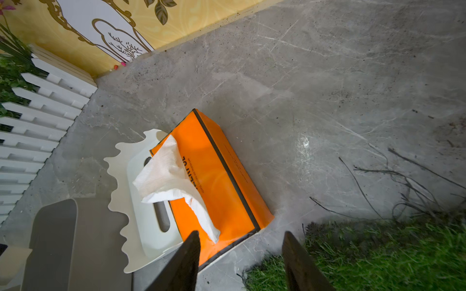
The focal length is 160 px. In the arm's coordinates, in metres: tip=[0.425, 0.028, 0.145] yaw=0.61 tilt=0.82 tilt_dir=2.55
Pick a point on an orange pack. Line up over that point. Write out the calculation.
Orange pack: pixel (216, 176)
Going straight down, the gripper lands at: (266, 221)
Gap right in the image ≈ -0.051 m
Gap up in the image ≈ 0.043 m
Image right, in the arm's axes = (cos(yaw), sin(yaw)) = (cos(0.61), sin(0.61)) = (0.820, 0.573)
Image up, in the arm's axes = (-sin(yaw), cos(yaw)) = (-0.573, 0.820)
Move = gap right * image right + gap up * image up = -0.051 * (0.820, 0.573) + 0.043 * (-0.573, 0.820) = (-0.066, 0.006) m
New position = tip + move = (0.425, 0.028) + (-0.066, 0.006) = (0.359, 0.034) m
Distance to move = sqrt((-0.066)^2 + 0.006^2) = 0.066 m
Lined up to begin with (within 0.02 m)? 0.066 >= 0.02, so no
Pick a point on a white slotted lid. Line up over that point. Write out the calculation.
White slotted lid: pixel (131, 201)
Going straight down, the gripper lands at: (266, 221)
Gap right in the image ≈ -0.283 m
Gap up in the image ≈ 0.012 m
Image right, in the arm's axes = (cos(yaw), sin(yaw)) = (cos(0.61), sin(0.61)) = (0.820, 0.573)
Image up, in the arm's axes = (-sin(yaw), cos(yaw)) = (-0.573, 0.820)
Move = gap right * image right + gap up * image up = -0.283 * (0.820, 0.573) + 0.012 * (-0.573, 0.820) = (-0.239, -0.152) m
New position = tip + move = (0.425, 0.028) + (-0.239, -0.152) = (0.186, -0.124) m
Distance to move = sqrt((-0.239)^2 + (-0.152)^2) = 0.283 m
Lined up to begin with (within 0.02 m)? 0.283 >= 0.02, so no
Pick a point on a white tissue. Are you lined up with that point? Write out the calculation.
White tissue: pixel (166, 176)
Going straight down, the gripper lands at: (266, 221)
Gap right in the image ≈ -0.099 m
Gap up in the image ≈ 0.042 m
Image right, in the arm's axes = (cos(yaw), sin(yaw)) = (cos(0.61), sin(0.61)) = (0.820, 0.573)
Image up, in the arm's axes = (-sin(yaw), cos(yaw)) = (-0.573, 0.820)
Move = gap right * image right + gap up * image up = -0.099 * (0.820, 0.573) + 0.042 * (-0.573, 0.820) = (-0.105, -0.022) m
New position = tip + move = (0.425, 0.028) + (-0.105, -0.022) = (0.320, 0.006) m
Distance to move = sqrt((-0.105)^2 + (-0.022)^2) = 0.107 m
Lined up (within 0.02 m)? 0.107 >= 0.02, so no
